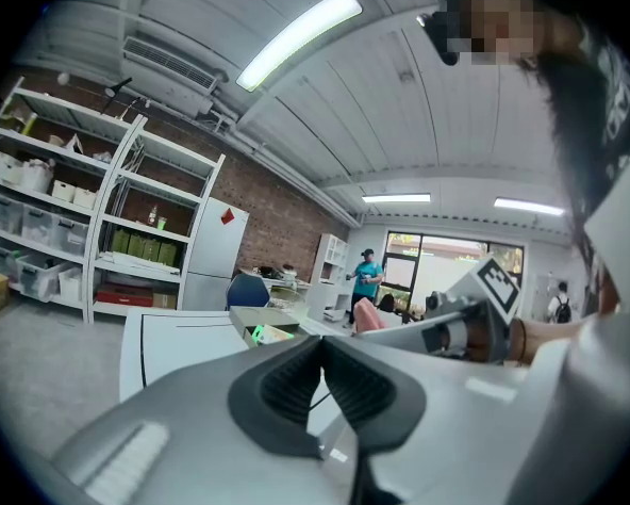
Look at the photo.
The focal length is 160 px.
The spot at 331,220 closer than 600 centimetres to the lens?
Yes.
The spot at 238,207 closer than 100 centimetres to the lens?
No.
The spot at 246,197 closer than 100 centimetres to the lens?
No.
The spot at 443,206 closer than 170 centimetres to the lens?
No.
